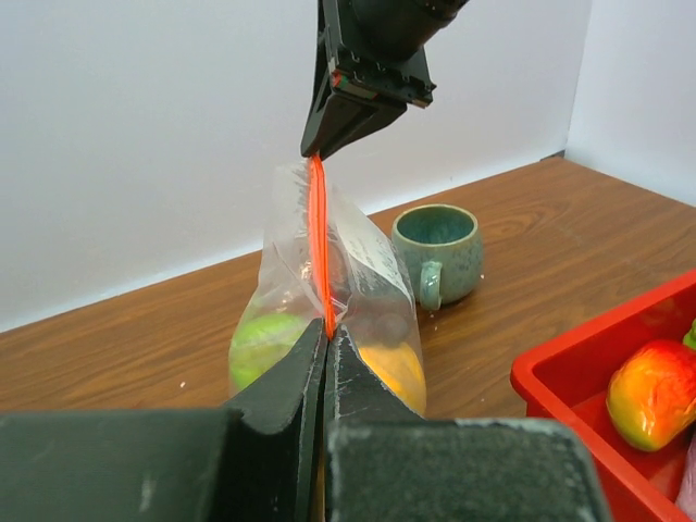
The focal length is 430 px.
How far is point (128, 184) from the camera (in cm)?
52.3
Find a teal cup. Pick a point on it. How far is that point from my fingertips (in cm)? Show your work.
Where the fingertips would meet: at (331, 334), depth ≈ 14.8 cm
Teal cup: at (431, 227), depth ≈ 52.0 cm
Forward = object depth - fingertip depth = 52.0 - 14.8 = 37.2 cm
Right of the fingertips ≈ 10.1 cm
Down from the fingertips ≈ -6.9 cm
Straight-line distance = √(forward² + right² + down²) = √(37.2² + 10.1² + (-6.9)²) = 39.2 cm
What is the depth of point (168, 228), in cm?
57.1
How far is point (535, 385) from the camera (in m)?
0.289
